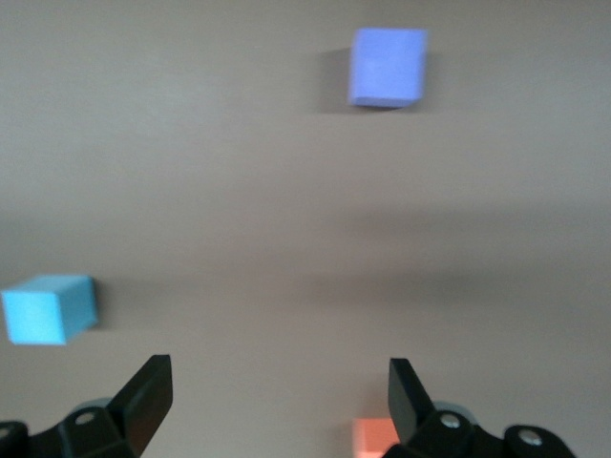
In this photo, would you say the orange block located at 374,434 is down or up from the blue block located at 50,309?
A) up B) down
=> B)
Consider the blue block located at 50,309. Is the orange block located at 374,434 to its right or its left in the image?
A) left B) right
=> B)
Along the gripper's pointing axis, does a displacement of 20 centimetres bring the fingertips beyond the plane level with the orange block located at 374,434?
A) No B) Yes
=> A)
